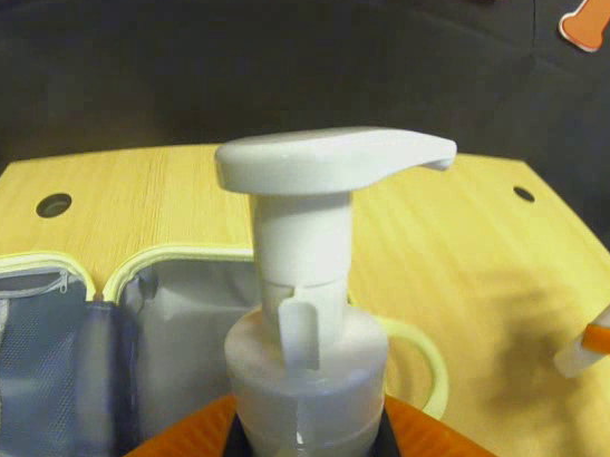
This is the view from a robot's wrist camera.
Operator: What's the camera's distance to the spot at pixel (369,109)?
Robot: 22.6 in.
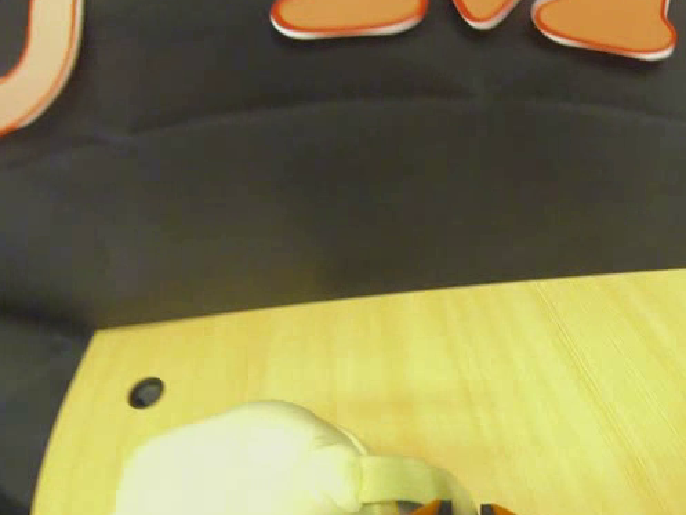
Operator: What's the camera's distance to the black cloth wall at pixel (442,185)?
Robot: 18.0 in.
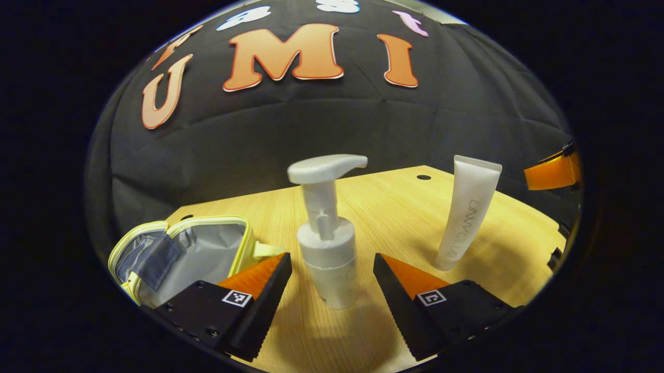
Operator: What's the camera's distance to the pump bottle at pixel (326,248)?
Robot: 4.2 in.
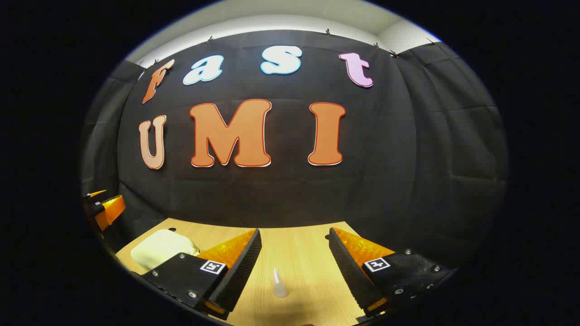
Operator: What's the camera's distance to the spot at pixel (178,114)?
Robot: 19.3 in.
